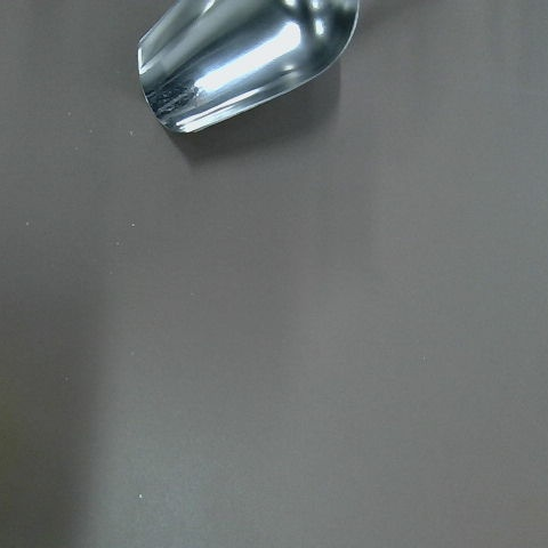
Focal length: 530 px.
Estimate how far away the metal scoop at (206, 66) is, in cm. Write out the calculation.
Actual size ~ 12.3 cm
Edges: (138, 66), (328, 66)
Size in pixels = 328 - 138 = 190 px
Depth = focal length * actual size / size in pixels = 530 * 12.3 / 190 = 34.3 cm
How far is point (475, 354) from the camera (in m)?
0.37
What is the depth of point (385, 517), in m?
0.36
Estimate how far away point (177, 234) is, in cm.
36.0
